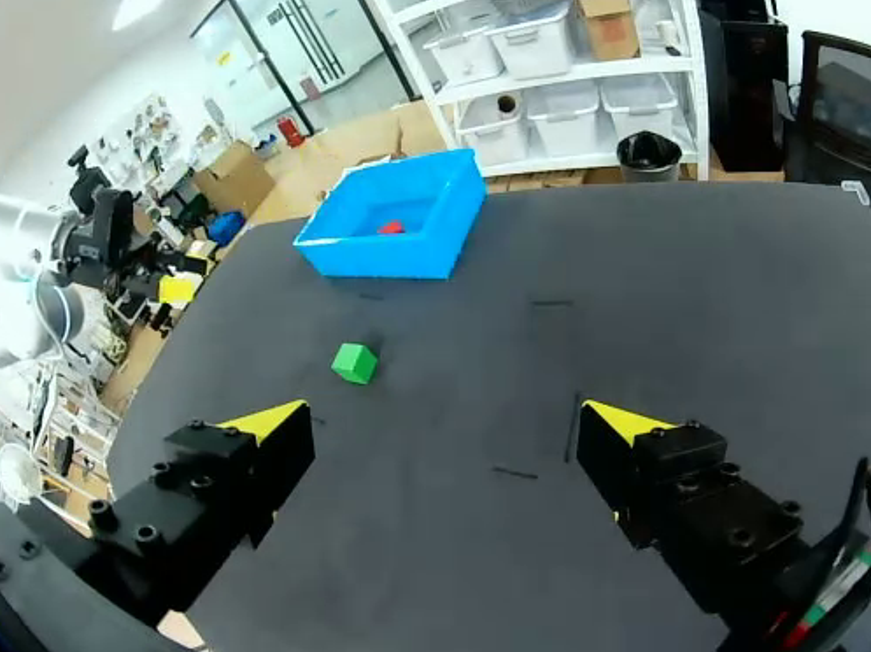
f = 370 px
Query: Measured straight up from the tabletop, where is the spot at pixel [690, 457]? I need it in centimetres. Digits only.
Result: 18.8
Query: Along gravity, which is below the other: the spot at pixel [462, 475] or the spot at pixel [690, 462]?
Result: spot at pixel [462, 475]
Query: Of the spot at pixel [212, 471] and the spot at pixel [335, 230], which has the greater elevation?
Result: spot at pixel [212, 471]
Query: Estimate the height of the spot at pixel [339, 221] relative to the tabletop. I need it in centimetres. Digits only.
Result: 3.5
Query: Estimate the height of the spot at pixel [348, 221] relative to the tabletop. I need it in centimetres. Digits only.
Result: 2.3
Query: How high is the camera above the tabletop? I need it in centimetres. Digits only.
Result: 27.5
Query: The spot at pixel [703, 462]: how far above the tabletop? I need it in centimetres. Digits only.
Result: 18.5
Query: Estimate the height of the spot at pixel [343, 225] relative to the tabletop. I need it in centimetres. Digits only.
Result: 2.5
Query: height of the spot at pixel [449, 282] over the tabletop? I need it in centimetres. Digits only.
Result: 0.0
